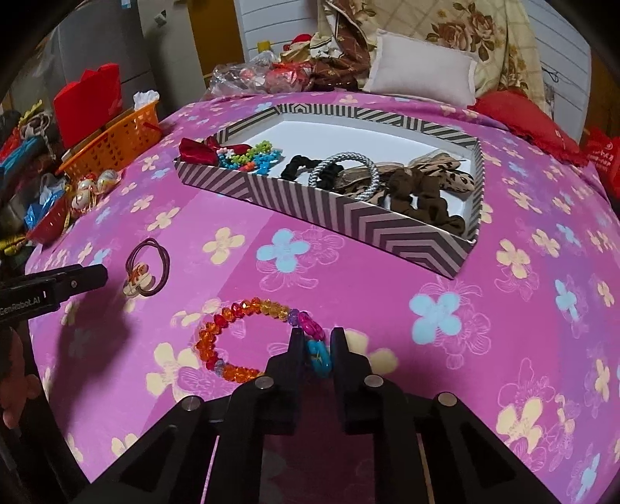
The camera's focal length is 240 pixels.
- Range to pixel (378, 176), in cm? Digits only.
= 18.1
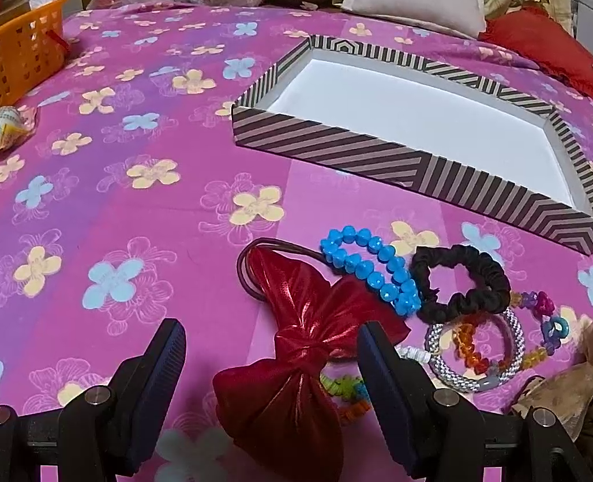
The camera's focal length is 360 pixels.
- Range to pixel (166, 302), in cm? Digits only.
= 18.4
